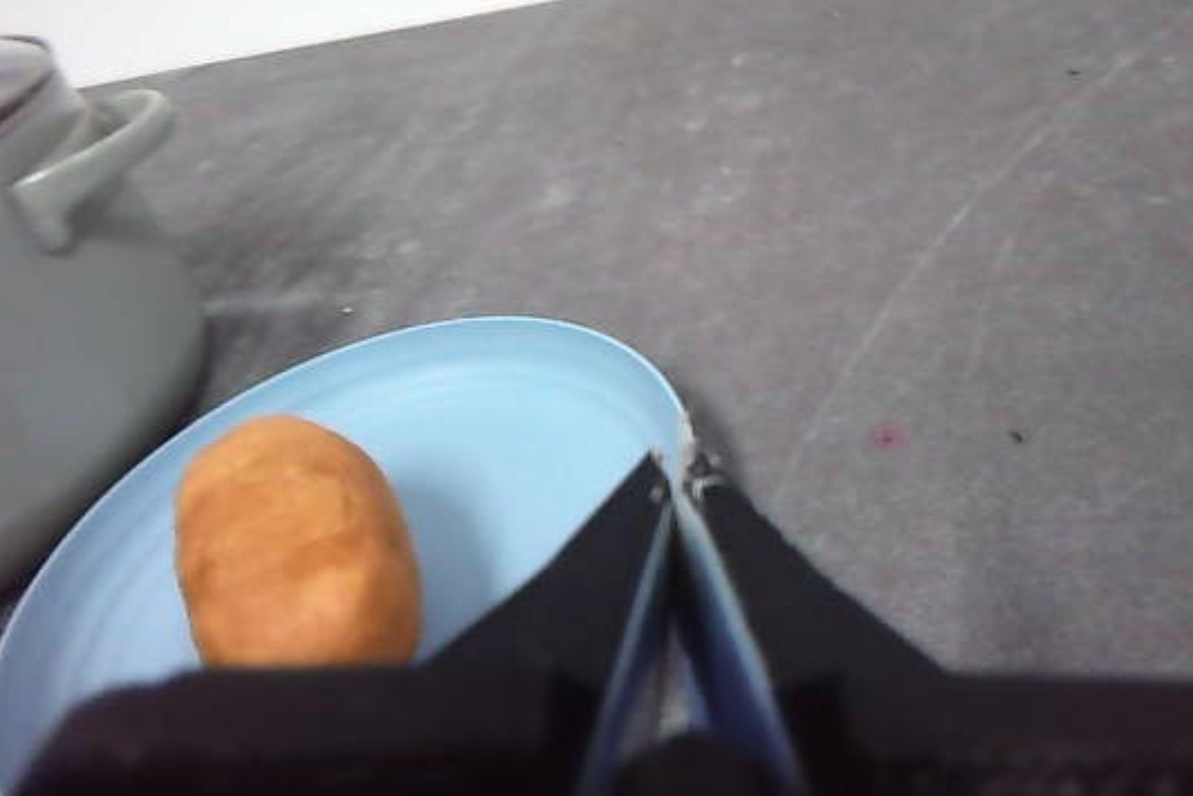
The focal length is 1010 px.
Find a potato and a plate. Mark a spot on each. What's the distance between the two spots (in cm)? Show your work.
Potato: at (297, 545), depth ~ 24.3 cm
Plate: at (503, 418), depth ~ 34.5 cm
Offset across the image ~ 3.6 cm
Depth offset = 34.5 - 24.3 = 10.2 cm
Total distance = sqrt(offset across the image**2 + depth offset**2) = sqrt(3.6**2 + 10.2**2) = 10.8 cm
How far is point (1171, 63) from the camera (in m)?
0.464
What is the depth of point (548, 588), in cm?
9.1
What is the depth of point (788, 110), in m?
0.518
